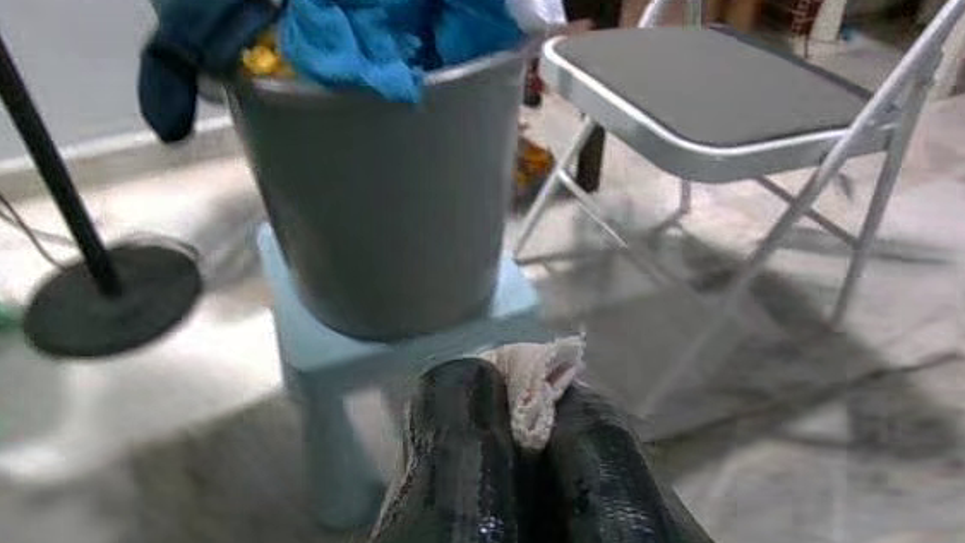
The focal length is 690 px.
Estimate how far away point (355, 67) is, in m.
0.51
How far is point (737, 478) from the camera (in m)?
1.01
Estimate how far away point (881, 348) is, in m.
1.20
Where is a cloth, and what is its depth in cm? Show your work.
Location: (353, 33)
Edge pixels: (282, 40), (520, 31)
Size in the image = √((520 − 282)² + (40 − 31)²) = 238 px
Real size ≈ 18.9 cm
Distance = focal length × real size ÷ size in the image = 690 × 18.9 ÷ 238 = 54.8 cm
